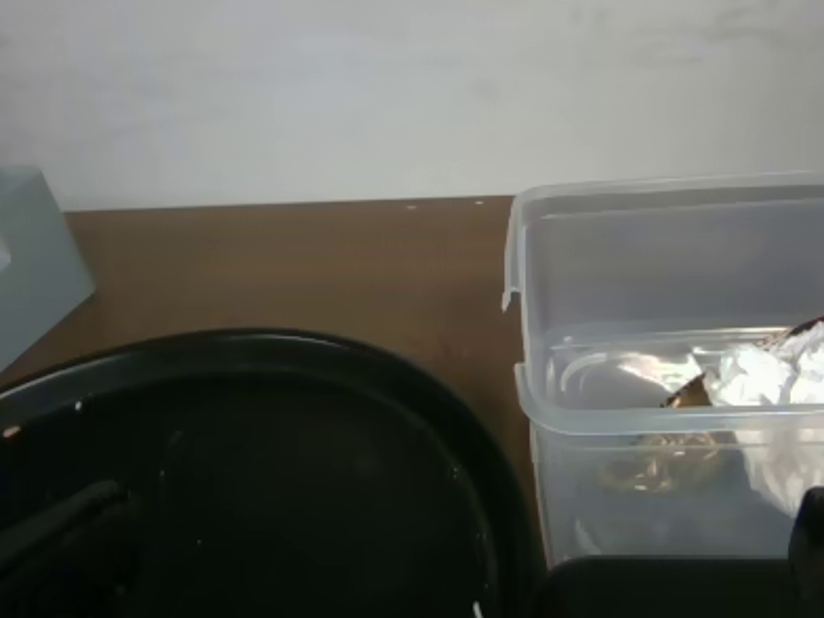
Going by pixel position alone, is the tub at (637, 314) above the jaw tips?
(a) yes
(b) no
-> a
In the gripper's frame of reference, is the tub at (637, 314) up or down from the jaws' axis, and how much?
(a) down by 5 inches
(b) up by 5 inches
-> a
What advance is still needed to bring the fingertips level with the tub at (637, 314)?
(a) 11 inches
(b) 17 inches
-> a
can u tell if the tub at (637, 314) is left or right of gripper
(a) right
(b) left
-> a
